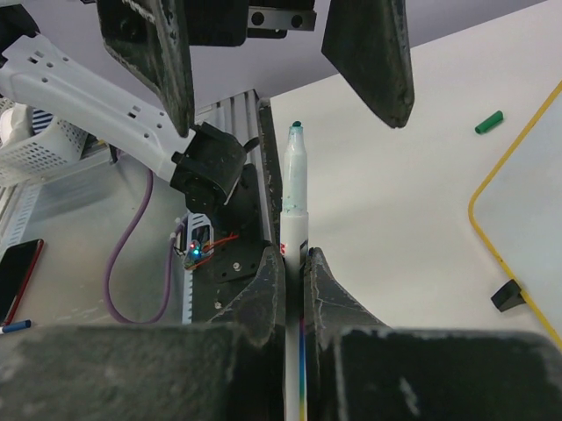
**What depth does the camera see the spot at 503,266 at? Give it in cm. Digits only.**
36.4

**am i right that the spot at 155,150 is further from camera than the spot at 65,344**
Yes.

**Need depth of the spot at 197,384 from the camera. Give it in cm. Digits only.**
3.1

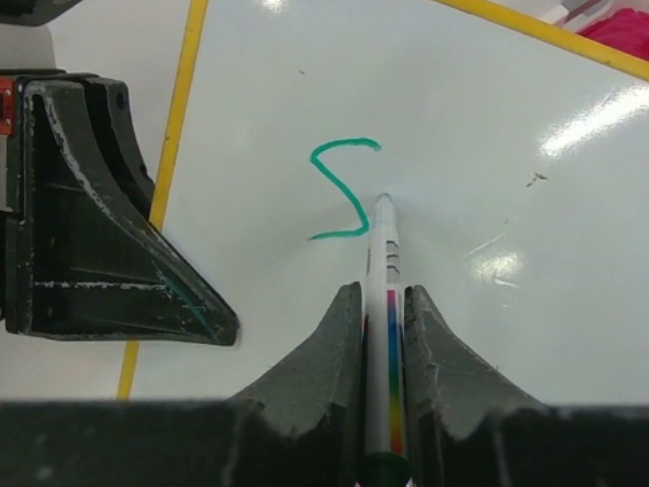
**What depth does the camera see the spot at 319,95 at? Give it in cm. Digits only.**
20.1

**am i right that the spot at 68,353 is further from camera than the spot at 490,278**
Yes.

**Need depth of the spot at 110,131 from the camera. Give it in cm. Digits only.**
24.7

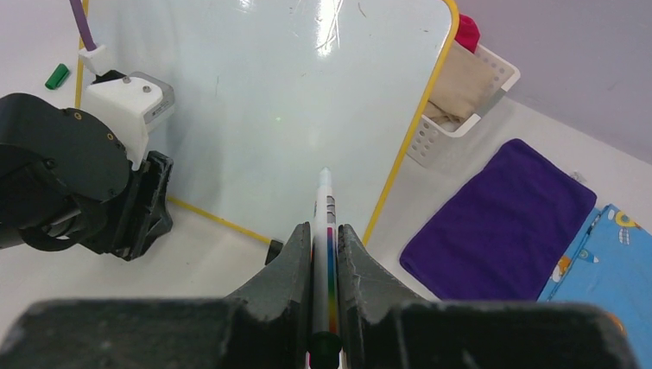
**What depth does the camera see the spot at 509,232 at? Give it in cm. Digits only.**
47.1

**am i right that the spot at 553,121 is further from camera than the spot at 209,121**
Yes.

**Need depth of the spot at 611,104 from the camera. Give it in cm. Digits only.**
59.4

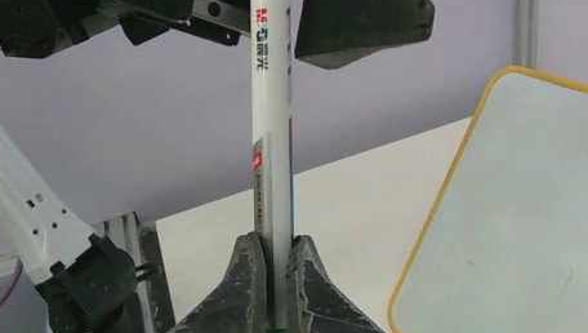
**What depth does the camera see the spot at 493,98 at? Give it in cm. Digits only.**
50.5

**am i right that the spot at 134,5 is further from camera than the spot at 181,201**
No.

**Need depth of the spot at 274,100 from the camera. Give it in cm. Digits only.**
13.8

